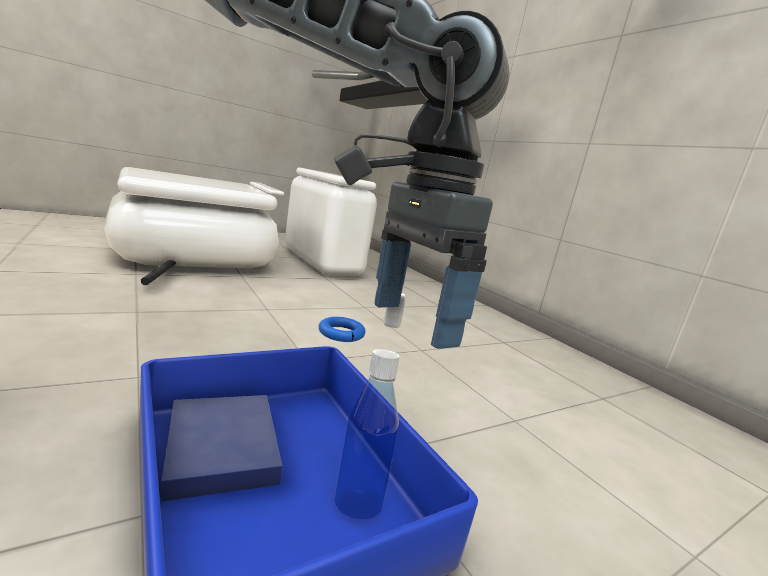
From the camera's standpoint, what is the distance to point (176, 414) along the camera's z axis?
0.544m

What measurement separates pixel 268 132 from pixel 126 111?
1.998 feet

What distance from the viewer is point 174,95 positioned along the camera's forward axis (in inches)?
70.27

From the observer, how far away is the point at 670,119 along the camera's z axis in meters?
1.039

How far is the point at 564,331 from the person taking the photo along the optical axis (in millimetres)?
1243

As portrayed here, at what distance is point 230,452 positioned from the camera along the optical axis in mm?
494

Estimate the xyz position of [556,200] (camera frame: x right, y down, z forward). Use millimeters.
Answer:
(568, -288, 1315)

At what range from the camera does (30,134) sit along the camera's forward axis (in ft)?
5.205

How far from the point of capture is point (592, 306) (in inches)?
47.61

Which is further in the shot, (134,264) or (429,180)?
(134,264)

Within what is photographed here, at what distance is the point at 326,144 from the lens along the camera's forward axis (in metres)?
2.204

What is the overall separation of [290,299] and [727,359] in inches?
44.03

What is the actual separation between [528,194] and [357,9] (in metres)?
1.199

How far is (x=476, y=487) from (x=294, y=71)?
2.072m

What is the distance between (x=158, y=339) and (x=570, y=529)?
30.86 inches

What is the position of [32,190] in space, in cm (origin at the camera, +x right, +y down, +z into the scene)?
(-144.7, -40.1, 164.2)

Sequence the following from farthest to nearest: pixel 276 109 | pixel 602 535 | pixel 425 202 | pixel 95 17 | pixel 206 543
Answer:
pixel 276 109 > pixel 95 17 > pixel 602 535 > pixel 206 543 > pixel 425 202

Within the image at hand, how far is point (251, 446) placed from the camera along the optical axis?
511 mm

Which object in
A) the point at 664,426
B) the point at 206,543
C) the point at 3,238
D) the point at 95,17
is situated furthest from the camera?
the point at 95,17

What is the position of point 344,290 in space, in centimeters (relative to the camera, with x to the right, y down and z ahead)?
(-13.6, 0.9, 137.1)

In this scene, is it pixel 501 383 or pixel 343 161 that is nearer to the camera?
pixel 343 161

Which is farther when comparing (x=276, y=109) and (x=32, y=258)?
(x=276, y=109)

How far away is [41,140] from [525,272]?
6.456 feet
